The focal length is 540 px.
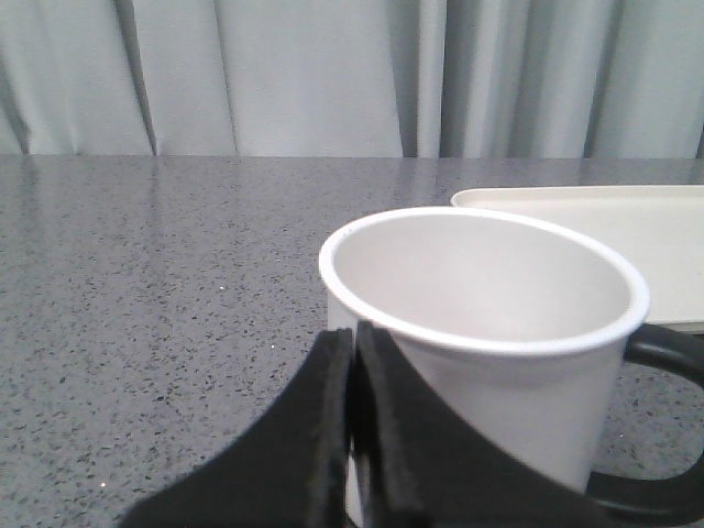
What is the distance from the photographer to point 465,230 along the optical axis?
0.20m

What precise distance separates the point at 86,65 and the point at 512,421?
56.3 centimetres

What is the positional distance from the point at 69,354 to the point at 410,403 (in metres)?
0.23

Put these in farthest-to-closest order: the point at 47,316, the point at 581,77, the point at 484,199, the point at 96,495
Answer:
the point at 581,77 → the point at 484,199 → the point at 47,316 → the point at 96,495

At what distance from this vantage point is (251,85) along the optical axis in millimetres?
571

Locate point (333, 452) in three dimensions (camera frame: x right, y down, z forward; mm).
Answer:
(-3, 29, 73)

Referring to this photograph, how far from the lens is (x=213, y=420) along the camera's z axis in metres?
0.22

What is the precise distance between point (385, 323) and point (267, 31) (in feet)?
1.59

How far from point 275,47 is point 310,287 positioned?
12.93 inches

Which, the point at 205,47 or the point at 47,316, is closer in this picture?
the point at 47,316

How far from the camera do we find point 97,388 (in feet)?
0.78

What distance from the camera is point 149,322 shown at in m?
0.28

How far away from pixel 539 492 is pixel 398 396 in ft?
0.10

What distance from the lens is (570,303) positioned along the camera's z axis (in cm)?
18.1

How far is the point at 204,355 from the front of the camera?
260 millimetres

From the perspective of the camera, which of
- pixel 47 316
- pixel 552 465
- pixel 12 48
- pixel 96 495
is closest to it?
pixel 552 465

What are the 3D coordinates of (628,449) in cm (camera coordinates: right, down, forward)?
(10.7, 8.1, 21.1)

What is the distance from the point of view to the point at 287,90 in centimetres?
57.5

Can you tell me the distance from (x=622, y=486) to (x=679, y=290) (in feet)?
0.59

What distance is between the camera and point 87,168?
541mm

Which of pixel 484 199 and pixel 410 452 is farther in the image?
pixel 484 199

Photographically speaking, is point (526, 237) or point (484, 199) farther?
point (484, 199)

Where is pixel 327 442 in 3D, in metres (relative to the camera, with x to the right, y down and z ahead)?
(-0.003, 0.027, 0.072)
